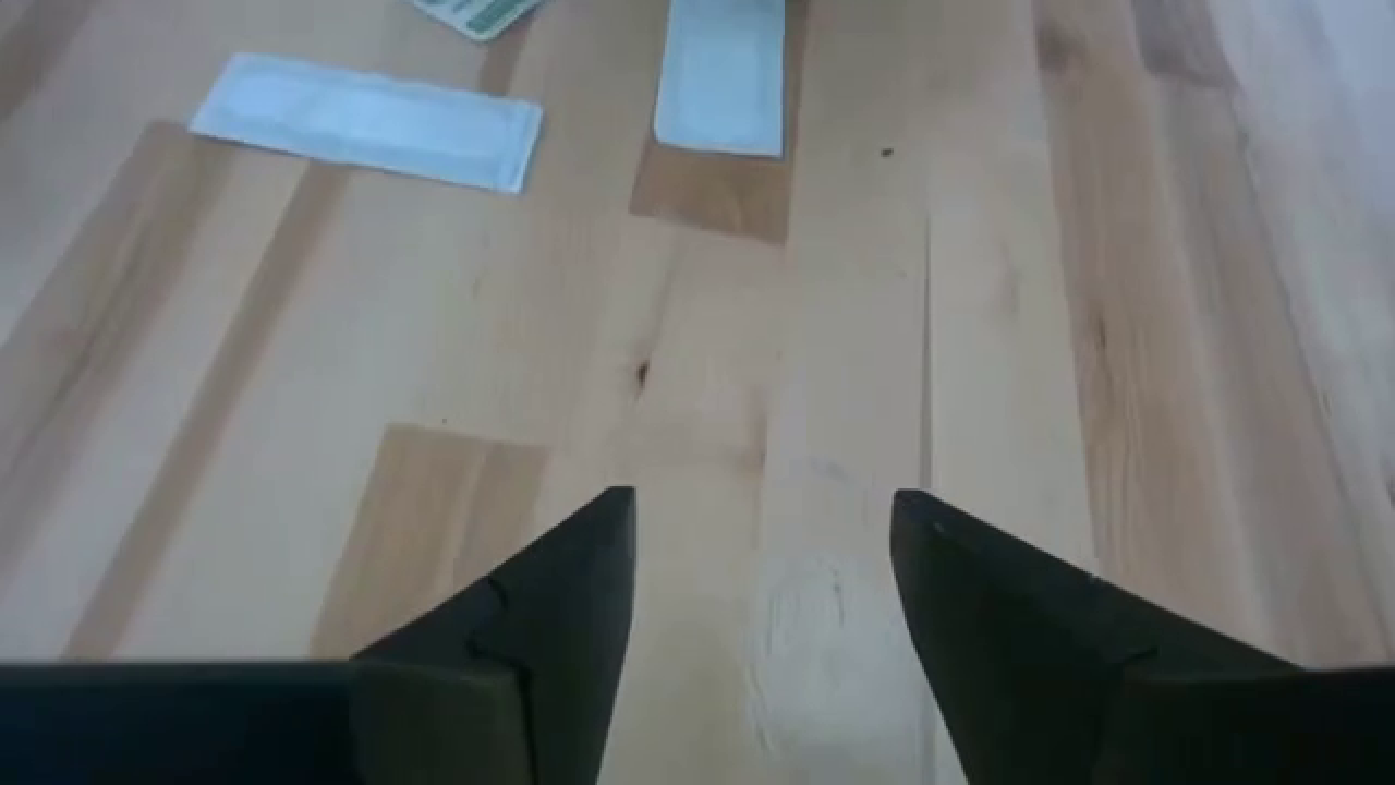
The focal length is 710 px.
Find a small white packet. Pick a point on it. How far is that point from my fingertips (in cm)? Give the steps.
Where the fingertips would meet: pixel (773, 514), depth: about 10.9 cm
Small white packet: pixel (336, 116), depth: about 20.1 cm
Ahead = object depth - fingertip depth = 20.1 - 10.9 = 9.2 cm
Right of the fingertips: about -11.6 cm
Down from the fingertips: about -9.7 cm
Straight-line distance = sqrt(ahead^2 + right^2 + down^2) = sqrt(9.2^2 + (-11.6)^2 + (-9.7)^2) = 17.7 cm
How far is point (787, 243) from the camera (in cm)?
20.5
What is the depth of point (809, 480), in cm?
17.4
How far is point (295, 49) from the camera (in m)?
0.21
